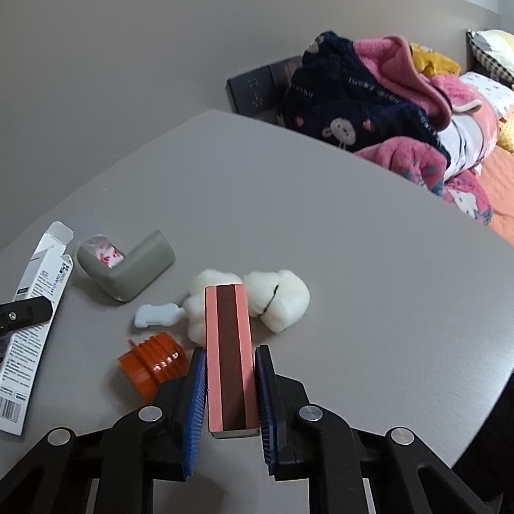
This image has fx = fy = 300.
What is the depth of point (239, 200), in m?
0.265
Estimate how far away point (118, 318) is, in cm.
22.0
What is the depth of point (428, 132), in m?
0.300
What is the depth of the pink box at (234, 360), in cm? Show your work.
Actual size ≈ 1.8 cm
Opposite edges: (205, 363), (253, 359)
Size in the image = sqrt((253 - 205)^2 + (363 - 359)^2) = 48 px
Distance from the camera = focal length * actual size / size in the image = 300 * 1.8 / 48 = 11.2 cm
